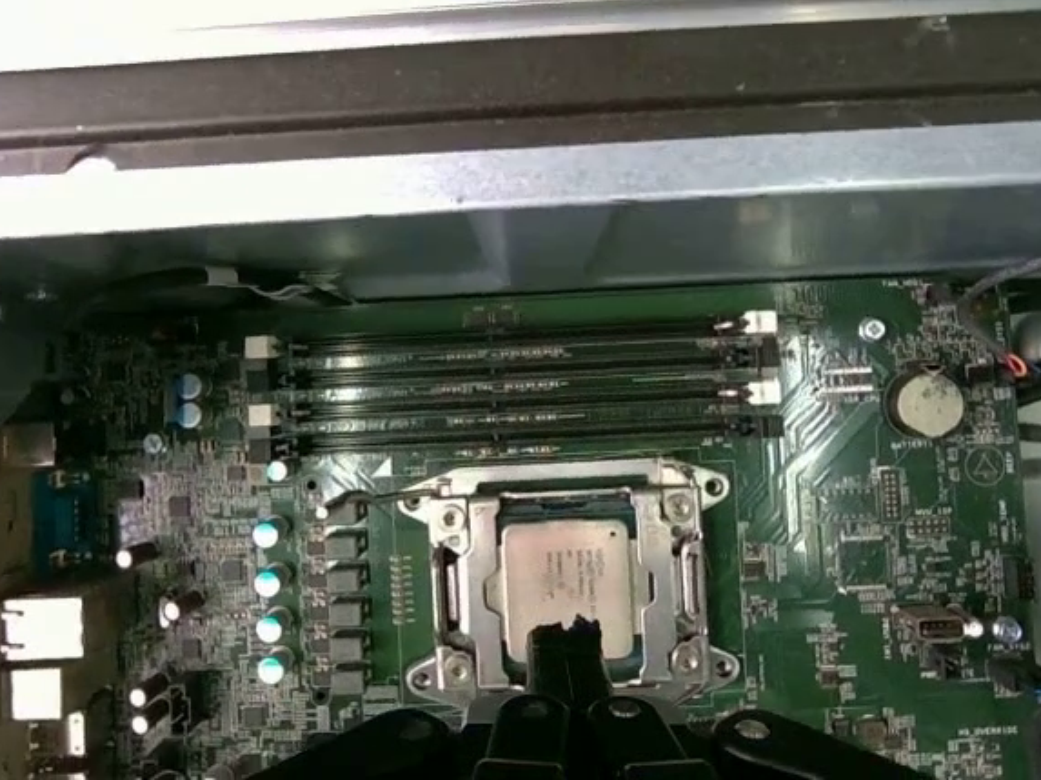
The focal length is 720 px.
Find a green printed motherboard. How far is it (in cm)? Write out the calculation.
Location: (762, 479)
Endpoints: (78, 531), (1023, 528)
Apparent size = √((1023 − 78)² + (531 − 528)²) = 945 px
Physical size ≈ 29.6 cm
Distance = focal length × physical size / apparent size = 720 × 29.6 / 945 = 22.6 cm
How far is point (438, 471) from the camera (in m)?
0.226
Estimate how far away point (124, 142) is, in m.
0.080
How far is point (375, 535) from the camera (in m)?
0.226
